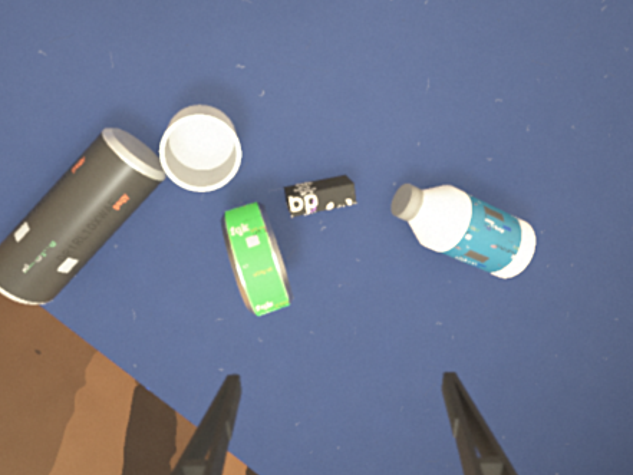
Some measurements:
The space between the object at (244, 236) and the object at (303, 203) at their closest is 1.8cm.
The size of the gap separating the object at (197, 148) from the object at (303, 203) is 5.1cm.
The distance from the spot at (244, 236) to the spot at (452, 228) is 17.2cm.
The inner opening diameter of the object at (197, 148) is 4.9cm.
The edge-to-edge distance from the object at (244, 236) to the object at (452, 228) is 10.2cm.
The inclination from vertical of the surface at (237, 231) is 32 deg.
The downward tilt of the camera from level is 64 deg.
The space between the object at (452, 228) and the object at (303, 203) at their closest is 3.5cm.
